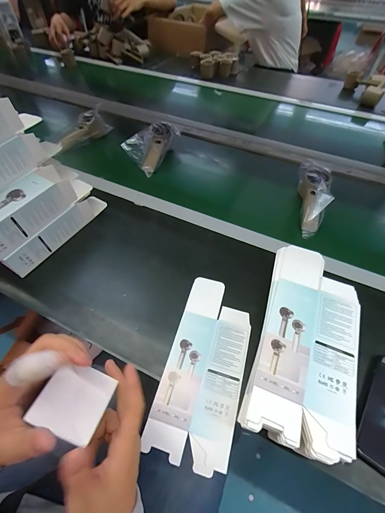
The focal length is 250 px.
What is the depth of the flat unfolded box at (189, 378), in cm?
38.4
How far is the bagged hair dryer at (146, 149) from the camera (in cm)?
67.9
